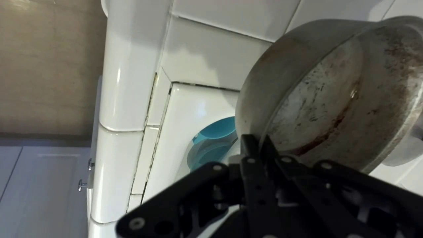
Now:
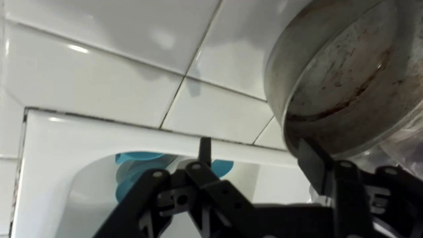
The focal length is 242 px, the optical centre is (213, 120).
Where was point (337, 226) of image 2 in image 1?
on the gripper
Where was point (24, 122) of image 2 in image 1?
[169, 94]
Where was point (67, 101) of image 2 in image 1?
[197, 74]
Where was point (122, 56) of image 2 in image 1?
[238, 33]
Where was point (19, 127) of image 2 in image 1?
[165, 98]
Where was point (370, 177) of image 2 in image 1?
on the gripper
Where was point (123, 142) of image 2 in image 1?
[229, 107]
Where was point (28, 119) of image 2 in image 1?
[172, 92]
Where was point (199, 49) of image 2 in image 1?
[292, 19]
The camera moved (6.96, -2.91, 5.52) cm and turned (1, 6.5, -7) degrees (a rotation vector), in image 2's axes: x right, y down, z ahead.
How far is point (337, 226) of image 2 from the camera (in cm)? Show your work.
Match in image 1: it moves with the camera, so can't triangulate
Depth by eye ≈ 7.5 cm
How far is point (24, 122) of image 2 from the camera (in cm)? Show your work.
Match in image 1: (169, 94)
Lens distortion: small
Corrected for the turn = (169, 94) rotated by (-1, -6.5, 7) degrees = (143, 91)
Disparity in x = 143 − 24 = 119 px
Pixels from centre = 143 − 213 = -70 px
Depth = (focal length × move right − pixels from centre × move ahead) ÷ disparity = (242 × 6.96 − (-70) × 5.52) ÷ 119 = (1684.32 − (-386.4)) ÷ 119 = 2070.72 ÷ 119 = 17.4 cm
